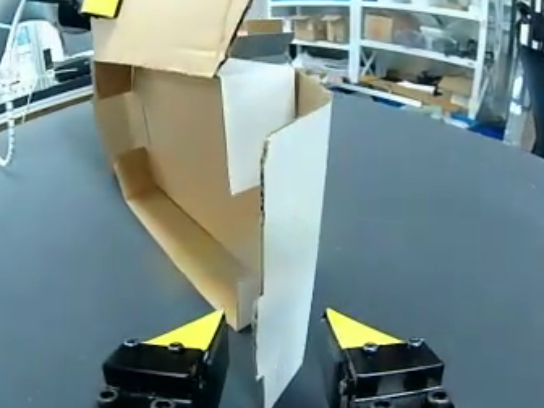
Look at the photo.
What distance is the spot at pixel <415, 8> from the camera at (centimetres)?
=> 214
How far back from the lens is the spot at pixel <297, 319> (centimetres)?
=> 12
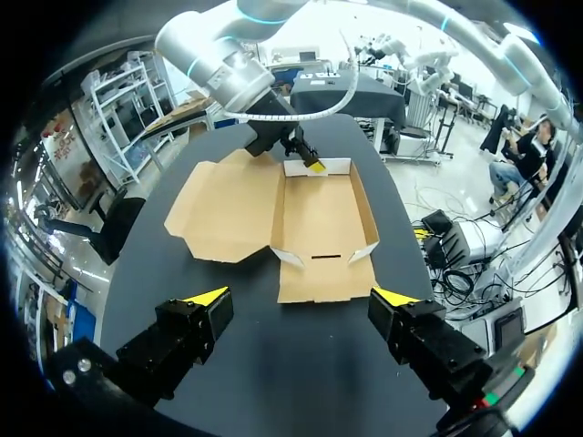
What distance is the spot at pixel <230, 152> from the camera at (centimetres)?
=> 55
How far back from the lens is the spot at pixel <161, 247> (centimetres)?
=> 35
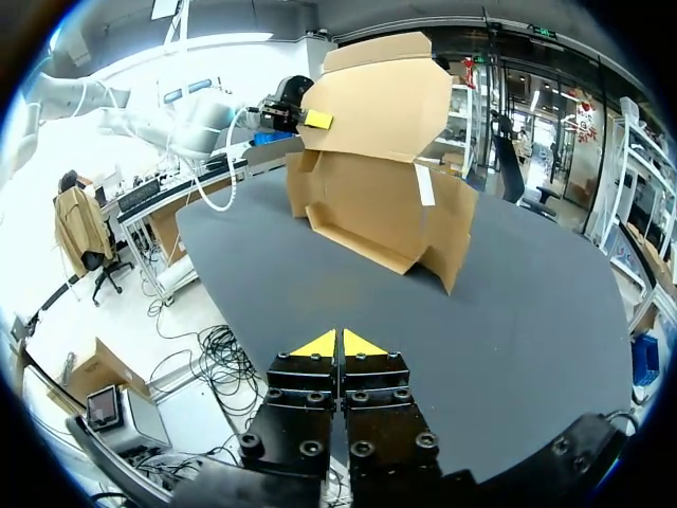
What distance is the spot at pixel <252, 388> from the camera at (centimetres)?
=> 80
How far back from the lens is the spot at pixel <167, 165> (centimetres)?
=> 198
